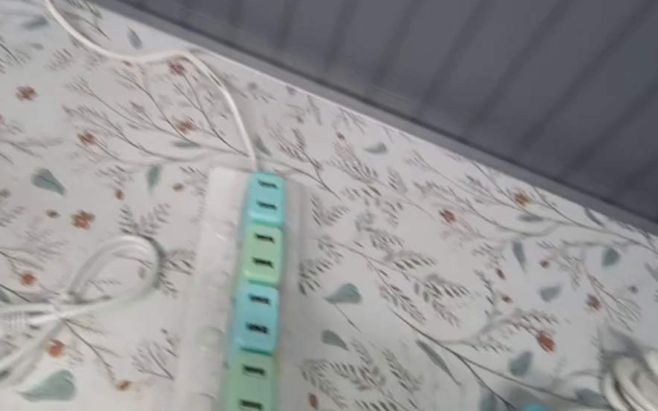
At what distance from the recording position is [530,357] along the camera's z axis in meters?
0.437

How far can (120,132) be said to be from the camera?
42.9 cm

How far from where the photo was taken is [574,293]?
1.619ft

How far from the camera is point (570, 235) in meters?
0.537

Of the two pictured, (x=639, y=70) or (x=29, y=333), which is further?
(x=639, y=70)

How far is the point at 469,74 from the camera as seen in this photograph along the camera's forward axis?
54.2cm

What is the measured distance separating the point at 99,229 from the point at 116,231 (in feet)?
0.043

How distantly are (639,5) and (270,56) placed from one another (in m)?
0.337

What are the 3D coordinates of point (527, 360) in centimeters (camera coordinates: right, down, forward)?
(15.5, 11.8, 43.5)

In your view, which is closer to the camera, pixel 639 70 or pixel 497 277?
pixel 497 277

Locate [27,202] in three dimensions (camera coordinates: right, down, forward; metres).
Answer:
(-0.239, -0.003, 0.360)

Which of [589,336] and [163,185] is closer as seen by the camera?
[163,185]

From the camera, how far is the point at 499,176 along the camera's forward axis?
556 millimetres

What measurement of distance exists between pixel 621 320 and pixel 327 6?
1.264 feet

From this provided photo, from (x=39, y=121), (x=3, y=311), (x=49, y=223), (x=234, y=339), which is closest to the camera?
(x=234, y=339)

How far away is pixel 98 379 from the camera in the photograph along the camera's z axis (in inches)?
12.16

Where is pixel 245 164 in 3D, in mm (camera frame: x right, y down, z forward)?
(-80, -35, 456)

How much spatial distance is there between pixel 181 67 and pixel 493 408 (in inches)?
15.83

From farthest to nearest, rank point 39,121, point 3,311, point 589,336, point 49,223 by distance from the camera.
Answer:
point 589,336 > point 39,121 > point 49,223 > point 3,311

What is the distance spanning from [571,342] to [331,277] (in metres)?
0.211

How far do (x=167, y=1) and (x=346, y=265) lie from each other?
0.353 m

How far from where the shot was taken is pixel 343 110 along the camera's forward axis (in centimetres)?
54.1

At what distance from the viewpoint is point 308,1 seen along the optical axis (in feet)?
1.709
